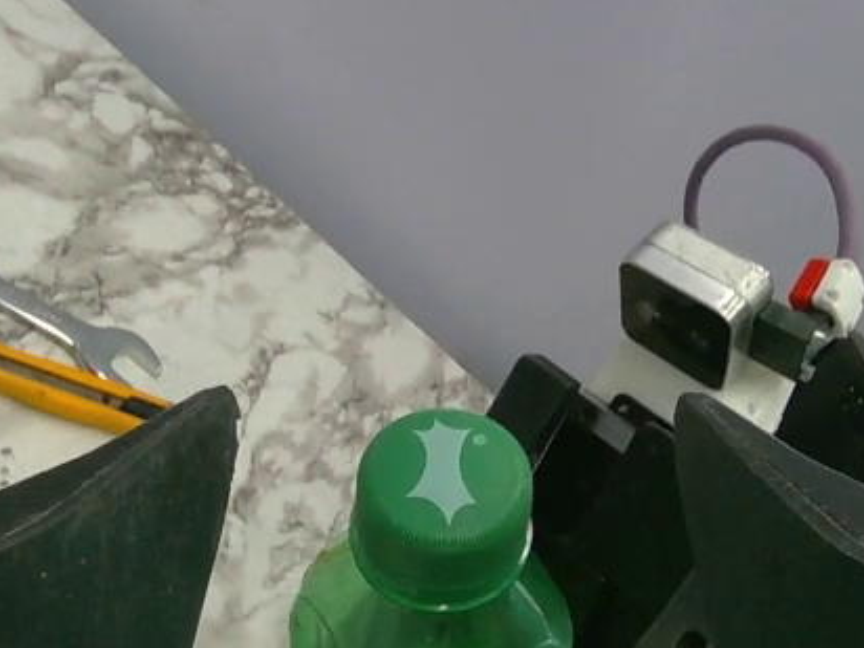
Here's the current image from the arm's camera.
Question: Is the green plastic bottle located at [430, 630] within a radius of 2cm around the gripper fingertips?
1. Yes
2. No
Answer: 2. No

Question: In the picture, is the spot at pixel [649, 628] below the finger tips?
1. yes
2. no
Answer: 1. yes

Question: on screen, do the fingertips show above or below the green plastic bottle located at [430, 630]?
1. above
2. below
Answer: 1. above

